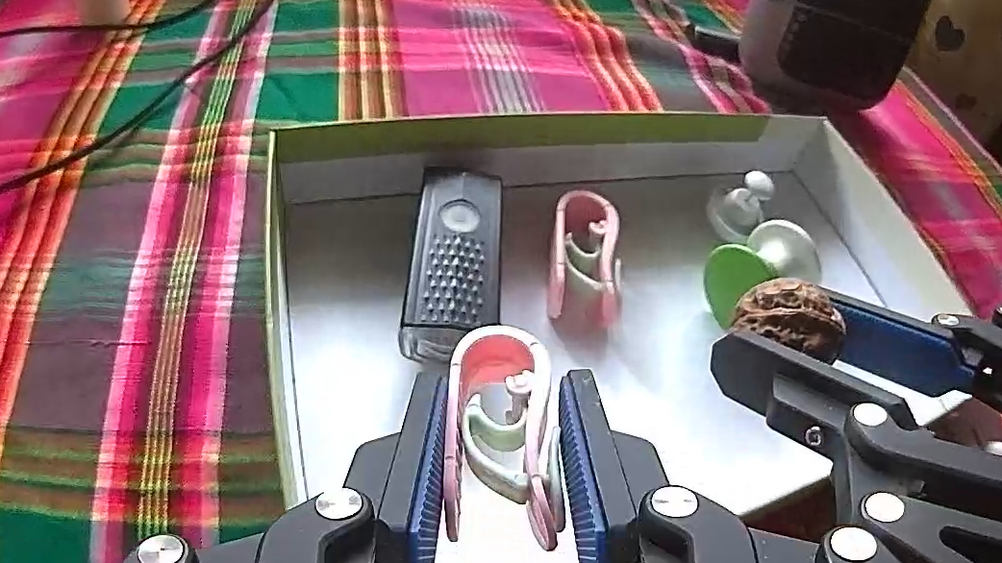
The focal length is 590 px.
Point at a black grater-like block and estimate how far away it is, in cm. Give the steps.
Pixel: (453, 258)
Edges: (412, 263), (499, 277)
Apparent size = sqrt((499 - 412)^2 + (277 - 263)^2) = 88 px
Physical size ≈ 2.5 cm
Distance from the camera = focal length * physical size / apparent size = 590 * 2.5 / 88 = 16.8 cm
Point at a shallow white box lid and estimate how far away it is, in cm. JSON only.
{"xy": [792, 153], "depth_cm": 25.7}
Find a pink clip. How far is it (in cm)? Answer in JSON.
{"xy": [504, 383], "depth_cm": 12.4}
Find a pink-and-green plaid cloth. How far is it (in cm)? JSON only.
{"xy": [119, 162], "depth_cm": 20.3}
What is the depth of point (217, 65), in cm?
25.3
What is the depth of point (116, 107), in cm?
22.4
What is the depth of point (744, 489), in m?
0.158
